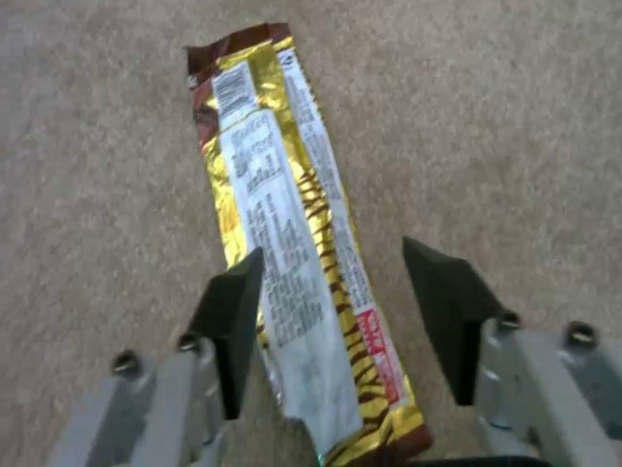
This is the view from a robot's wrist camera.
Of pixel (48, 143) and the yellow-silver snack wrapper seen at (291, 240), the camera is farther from pixel (48, 143).
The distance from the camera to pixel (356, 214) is 180mm.
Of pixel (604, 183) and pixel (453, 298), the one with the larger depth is pixel (604, 183).
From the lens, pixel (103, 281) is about 165mm away.
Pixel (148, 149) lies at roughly 192mm from the camera.
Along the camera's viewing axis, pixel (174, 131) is 196mm out.
